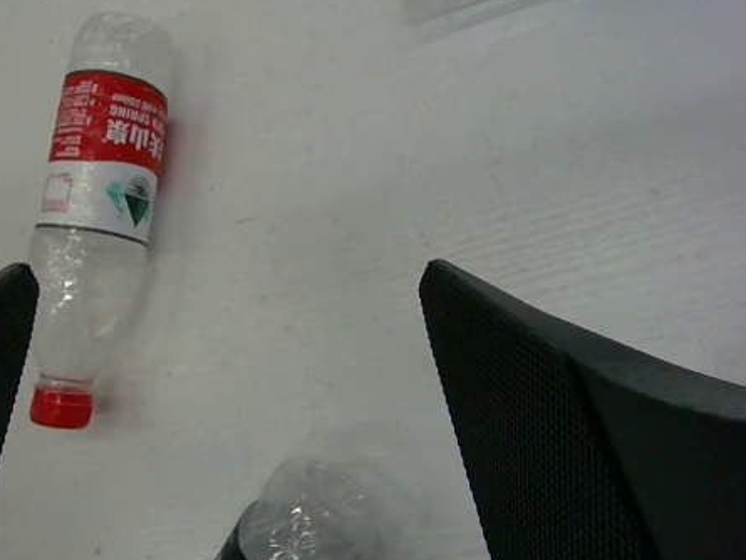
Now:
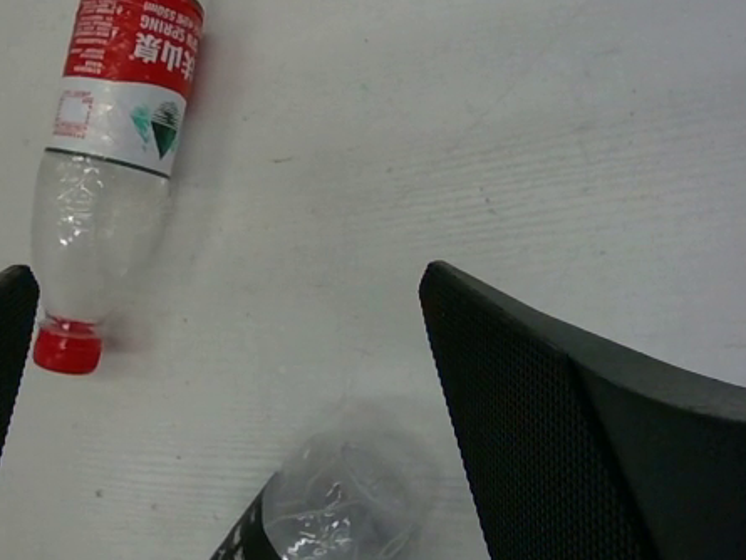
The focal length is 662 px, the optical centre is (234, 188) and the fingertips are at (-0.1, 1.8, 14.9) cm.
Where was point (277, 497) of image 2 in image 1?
[251, 518]
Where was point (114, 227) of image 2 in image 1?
[98, 290]
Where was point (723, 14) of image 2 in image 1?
[591, 56]
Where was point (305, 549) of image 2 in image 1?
out of view
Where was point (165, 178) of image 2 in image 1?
[141, 244]
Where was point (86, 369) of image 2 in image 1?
[80, 424]
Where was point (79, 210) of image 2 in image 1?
[66, 276]
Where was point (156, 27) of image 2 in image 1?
[124, 114]
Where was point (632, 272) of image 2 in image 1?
[553, 283]
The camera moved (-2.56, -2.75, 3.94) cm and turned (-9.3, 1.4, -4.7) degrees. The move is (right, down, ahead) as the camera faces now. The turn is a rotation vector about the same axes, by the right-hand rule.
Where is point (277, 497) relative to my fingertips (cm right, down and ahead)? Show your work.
Match in image 1: (251, 518)
Lens distortion: small
With the camera's turn undone = (251, 518) rotated by (9.3, -1.4, 4.7) degrees = (213, 393)
Disparity in y = 393 − 497 = -104 px
Pixels from centre = 393 − 188 = 205 px
Depth = (focal length × move down − pixels from centre × move ahead) ÷ disparity = (662 × (-2.75) − 205 × 3.94) ÷ (-104) = (-1820.5 − 807.7) ÷ (-104) = -2628.2 ÷ (-104) = 25.3 cm
Right of the camera = (x − centre x) × depth ÷ focal length = (277 − 234) × 25.3 ÷ 662 = 1.6 cm
Down from the camera = (y − centre y) × depth ÷ focal length = (497 − 188) × 25.3 ÷ 662 = 11.8 cm
From the fingertips = (right, down, depth) − fingertips = (1.6, 11.8, 25.3) − (-0.1, 1.8, 14.9) = (1.7, 10.0, 10.4) cm
If I closed now, would that point be between the fingertips? no
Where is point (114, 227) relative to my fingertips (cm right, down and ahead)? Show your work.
Match in image 1: (98, 290)
Lens distortion: small
With the camera's turn undone = (98, 290) rotated by (9.3, -1.4, 4.7) degrees = (79, 170)
Disparity in y = 170 − 227 = -57 px
Pixels from centre = 170 − 188 = -18 px
Depth = (focal length × move down − pixels from centre × move ahead) ÷ disparity = (662 × (-2.75) − (-18) × 3.94) ÷ (-57) = (-1820.5 − (-70.92)) ÷ (-57) = -1749.58 ÷ (-57) = 30.7 cm
Right of the camera = (x − centre x) × depth ÷ focal length = (114 − 234) × 30.7 ÷ 662 = -5.6 cm
Down from the camera = (y − centre y) × depth ÷ focal length = (227 − 188) × 30.7 ÷ 662 = 1.8 cm
From the fingertips = (right, down, depth) − fingertips = (-5.6, 1.8, 30.7) − (-0.1, 1.8, 14.9) = (-5.5, 0.0, 15.8) cm
If I closed now, would that point be between the fingertips? no
